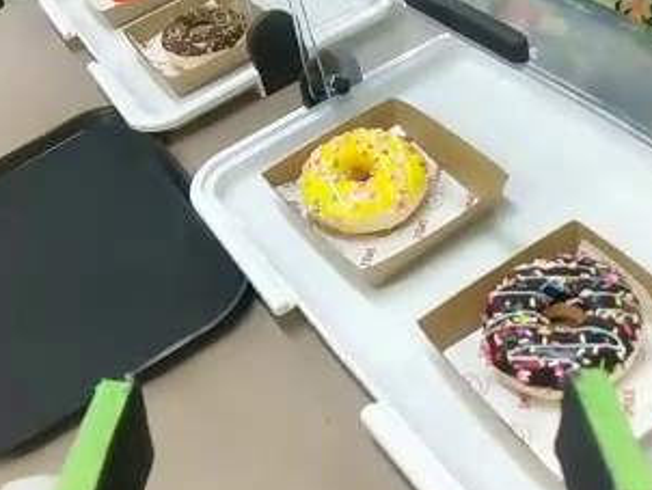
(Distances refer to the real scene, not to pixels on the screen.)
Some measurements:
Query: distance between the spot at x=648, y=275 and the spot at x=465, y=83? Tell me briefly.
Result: roughly 27.8 cm
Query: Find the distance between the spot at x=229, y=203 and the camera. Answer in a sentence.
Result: The depth is 61.1 cm.
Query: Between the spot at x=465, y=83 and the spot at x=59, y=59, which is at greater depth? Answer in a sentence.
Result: The spot at x=59, y=59 is deeper.
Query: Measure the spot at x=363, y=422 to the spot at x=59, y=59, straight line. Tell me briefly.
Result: About 65.1 cm.
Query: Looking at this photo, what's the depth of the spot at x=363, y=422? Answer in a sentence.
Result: That's 43.8 cm.
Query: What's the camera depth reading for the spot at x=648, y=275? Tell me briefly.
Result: Depth: 44.1 cm.
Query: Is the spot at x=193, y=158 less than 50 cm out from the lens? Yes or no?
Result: no
